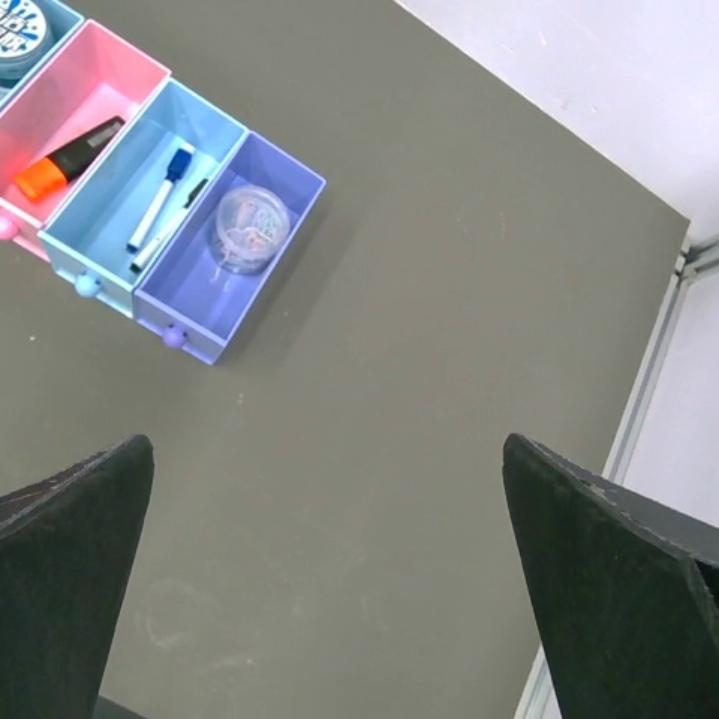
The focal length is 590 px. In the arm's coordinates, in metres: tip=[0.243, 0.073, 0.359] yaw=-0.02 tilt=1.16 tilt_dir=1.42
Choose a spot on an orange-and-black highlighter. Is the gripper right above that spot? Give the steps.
Orange-and-black highlighter: pixel (65, 161)
Where the gripper would land: (203, 498)
Gap right in the image ≈ -0.130 m
Gap up in the image ≈ 0.265 m
Image right, in the arm's axes = (cos(yaw), sin(yaw)) = (cos(-0.02), sin(-0.02)) = (1.000, -0.020)
Image up, in the arm's axes = (-sin(yaw), cos(yaw)) = (0.020, 1.000)
Move = gap right × image right + gap up × image up = -0.130 × (1.000, -0.020) + 0.265 × (0.020, 1.000) = (-0.125, 0.268) m
Goal = tip + move = (0.243, 0.073) + (-0.125, 0.268) = (0.118, 0.341) m
Length of the move = √((-0.125)² + 0.268²) = 0.296 m
Lined up (within 0.02 m)? 0.296 ≥ 0.02, so no
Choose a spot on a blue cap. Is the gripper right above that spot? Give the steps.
Blue cap: pixel (179, 164)
Where the gripper would land: (203, 498)
Gap right in the image ≈ -0.041 m
Gap up in the image ≈ 0.284 m
Image right, in the arm's axes = (cos(yaw), sin(yaw)) = (cos(-0.02), sin(-0.02)) = (1.000, -0.020)
Image up, in the arm's axes = (-sin(yaw), cos(yaw)) = (0.020, 1.000)
Move = gap right × image right + gap up × image up = -0.041 × (1.000, -0.020) + 0.284 × (0.020, 1.000) = (-0.035, 0.285) m
Goal = tip + move = (0.243, 0.073) + (-0.035, 0.285) = (0.208, 0.358) m
Length of the move = √((-0.035)² + 0.285²) = 0.287 m
Lined up (within 0.02 m)? 0.287 ≥ 0.02, so no
